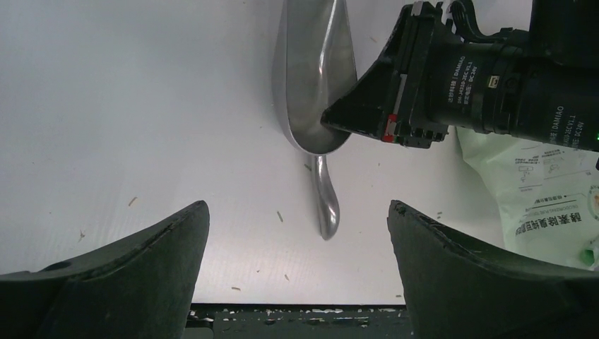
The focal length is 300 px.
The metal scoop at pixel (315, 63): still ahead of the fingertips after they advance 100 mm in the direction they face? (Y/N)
Y
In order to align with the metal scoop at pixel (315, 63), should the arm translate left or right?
right
